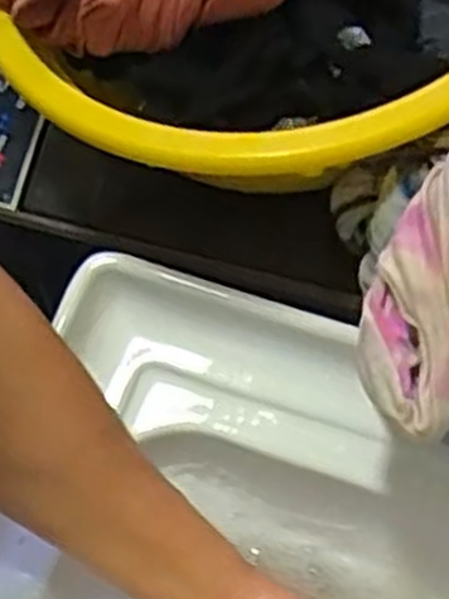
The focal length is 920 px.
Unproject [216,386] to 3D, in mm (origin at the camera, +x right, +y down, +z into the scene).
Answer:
(-5, 55, 574)

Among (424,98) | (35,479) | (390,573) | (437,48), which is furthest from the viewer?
(390,573)

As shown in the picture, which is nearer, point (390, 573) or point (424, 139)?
point (424, 139)

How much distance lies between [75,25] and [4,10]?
0.161ft

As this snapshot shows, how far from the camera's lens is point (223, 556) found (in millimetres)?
478

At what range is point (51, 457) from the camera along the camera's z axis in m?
0.428

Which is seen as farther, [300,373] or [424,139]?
[300,373]

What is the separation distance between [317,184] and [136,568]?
0.844 feet

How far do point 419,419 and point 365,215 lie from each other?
0.153 meters

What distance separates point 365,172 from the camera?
545mm

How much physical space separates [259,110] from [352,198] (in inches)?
3.10

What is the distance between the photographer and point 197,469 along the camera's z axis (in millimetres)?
594

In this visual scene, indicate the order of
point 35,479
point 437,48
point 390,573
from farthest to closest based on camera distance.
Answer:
1. point 390,573
2. point 437,48
3. point 35,479

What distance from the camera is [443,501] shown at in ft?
1.790

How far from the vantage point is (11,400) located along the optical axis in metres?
0.416

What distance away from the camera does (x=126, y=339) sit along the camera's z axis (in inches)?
22.40

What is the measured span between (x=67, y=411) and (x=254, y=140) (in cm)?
16.6

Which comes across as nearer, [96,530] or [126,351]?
[96,530]

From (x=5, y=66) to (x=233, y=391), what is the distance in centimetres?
23.0

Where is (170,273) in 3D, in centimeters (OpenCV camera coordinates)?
(-3.3, -1.6, 57.3)

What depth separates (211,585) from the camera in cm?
46.6

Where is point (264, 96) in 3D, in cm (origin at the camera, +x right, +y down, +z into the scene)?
(2.1, -10.9, 51.1)

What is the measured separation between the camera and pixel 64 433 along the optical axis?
0.430 meters
